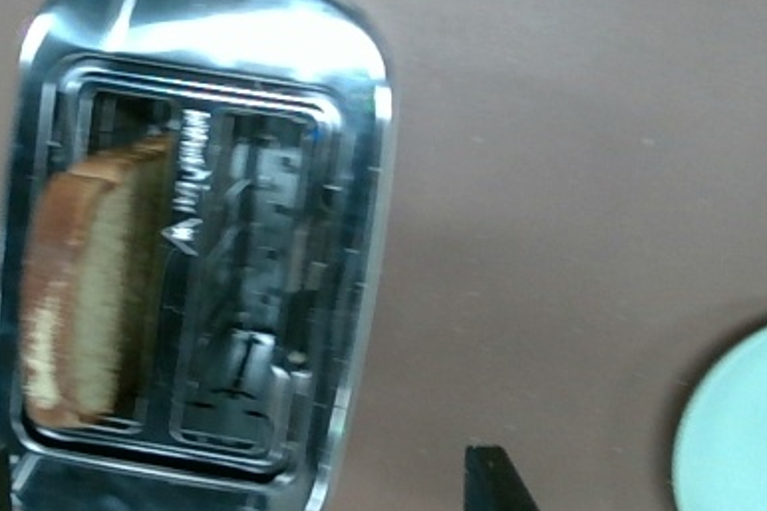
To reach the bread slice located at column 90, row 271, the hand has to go left.
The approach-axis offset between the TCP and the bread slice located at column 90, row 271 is 119 mm.
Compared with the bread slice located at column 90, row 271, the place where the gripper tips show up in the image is lower.
